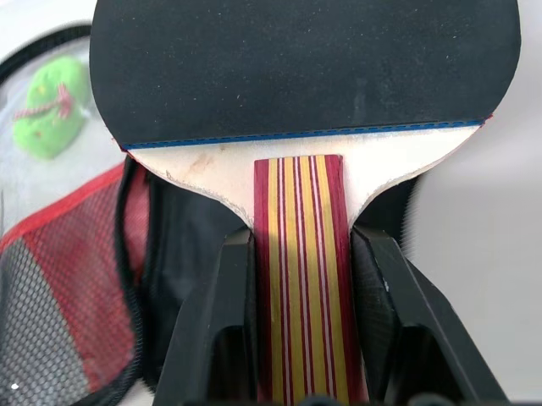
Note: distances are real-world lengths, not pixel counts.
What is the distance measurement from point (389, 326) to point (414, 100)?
2.64 inches

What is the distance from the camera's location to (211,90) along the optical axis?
103 mm

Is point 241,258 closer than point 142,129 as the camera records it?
Yes

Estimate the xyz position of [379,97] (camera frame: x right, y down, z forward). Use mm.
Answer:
(33, -31, 97)

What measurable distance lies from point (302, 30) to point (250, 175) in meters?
0.049

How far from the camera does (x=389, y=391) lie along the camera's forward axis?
0.210 feet

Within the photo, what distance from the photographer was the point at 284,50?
0.102m

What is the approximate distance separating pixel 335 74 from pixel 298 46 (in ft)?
0.049

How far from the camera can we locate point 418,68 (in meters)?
0.098

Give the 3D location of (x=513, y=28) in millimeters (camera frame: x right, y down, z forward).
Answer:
(75, -53, 100)

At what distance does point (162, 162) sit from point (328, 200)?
2.07 inches

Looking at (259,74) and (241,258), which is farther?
(259,74)

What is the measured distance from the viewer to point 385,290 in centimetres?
6.3

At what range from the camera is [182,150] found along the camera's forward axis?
10.3 centimetres

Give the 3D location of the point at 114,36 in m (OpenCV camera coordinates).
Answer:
(-0.051, -0.056, 0.111)

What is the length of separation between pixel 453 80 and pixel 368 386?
8.7 centimetres

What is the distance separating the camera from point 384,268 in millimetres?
67

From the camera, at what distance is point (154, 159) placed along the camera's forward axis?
0.341 ft

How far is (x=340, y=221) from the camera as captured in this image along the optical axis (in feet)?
0.277
